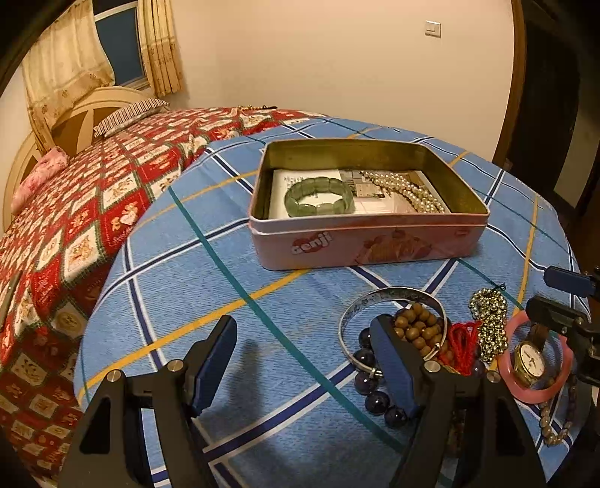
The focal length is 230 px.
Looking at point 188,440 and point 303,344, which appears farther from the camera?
point 303,344

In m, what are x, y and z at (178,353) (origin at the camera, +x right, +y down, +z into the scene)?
(-0.078, 0.059, 0.121)

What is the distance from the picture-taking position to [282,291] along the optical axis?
0.528 ft

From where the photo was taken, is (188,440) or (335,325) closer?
(188,440)

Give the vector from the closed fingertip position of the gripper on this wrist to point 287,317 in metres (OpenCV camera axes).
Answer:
(-0.010, 0.003, 0.016)

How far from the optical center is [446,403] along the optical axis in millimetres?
51

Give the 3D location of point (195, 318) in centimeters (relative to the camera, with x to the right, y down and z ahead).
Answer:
(-7.2, 4.0, 14.1)

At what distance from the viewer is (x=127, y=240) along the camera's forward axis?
20.0cm

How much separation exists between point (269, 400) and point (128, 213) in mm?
326

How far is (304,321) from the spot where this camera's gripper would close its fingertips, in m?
0.015

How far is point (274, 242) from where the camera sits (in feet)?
0.504

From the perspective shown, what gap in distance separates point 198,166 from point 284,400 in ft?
1.007

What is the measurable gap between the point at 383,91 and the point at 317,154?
1193 mm

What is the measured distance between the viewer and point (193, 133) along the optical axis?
42.0 centimetres

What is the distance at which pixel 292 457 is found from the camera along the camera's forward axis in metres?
0.083

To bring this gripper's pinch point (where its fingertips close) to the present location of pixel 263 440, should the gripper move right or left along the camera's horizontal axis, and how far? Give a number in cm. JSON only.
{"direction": "left", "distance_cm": 2.0}

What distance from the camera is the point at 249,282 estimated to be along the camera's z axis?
0.166 m

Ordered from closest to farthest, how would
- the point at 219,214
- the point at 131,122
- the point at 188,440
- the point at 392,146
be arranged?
the point at 188,440, the point at 219,214, the point at 392,146, the point at 131,122

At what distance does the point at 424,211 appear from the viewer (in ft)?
0.694

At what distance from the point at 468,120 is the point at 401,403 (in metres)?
1.322

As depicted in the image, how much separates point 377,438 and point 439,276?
129 mm

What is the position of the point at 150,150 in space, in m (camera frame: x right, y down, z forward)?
(-0.364, -0.260, 0.422)

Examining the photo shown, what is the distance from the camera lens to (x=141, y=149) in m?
0.497

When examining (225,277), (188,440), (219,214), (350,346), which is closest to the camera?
(188,440)

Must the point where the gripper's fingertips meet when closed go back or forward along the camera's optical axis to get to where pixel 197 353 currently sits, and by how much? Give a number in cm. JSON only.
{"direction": "back", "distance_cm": 5.0}

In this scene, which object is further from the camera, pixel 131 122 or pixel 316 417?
pixel 131 122

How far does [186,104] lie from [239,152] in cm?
218.3
